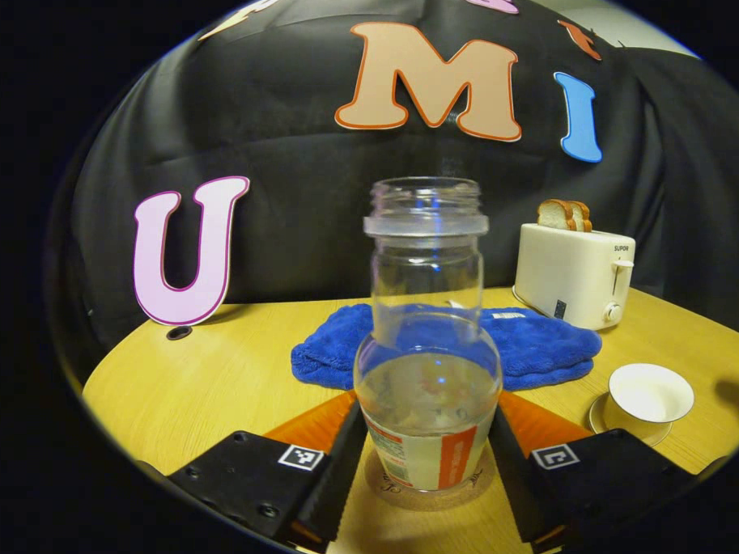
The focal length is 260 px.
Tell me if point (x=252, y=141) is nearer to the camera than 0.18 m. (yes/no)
No

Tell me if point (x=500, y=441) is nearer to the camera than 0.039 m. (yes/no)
No

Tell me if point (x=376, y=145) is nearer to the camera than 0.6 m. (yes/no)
Yes

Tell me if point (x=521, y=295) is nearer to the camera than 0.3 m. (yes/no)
No

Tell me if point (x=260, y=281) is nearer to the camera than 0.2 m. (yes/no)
No

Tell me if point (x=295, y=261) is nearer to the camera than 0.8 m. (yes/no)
Yes

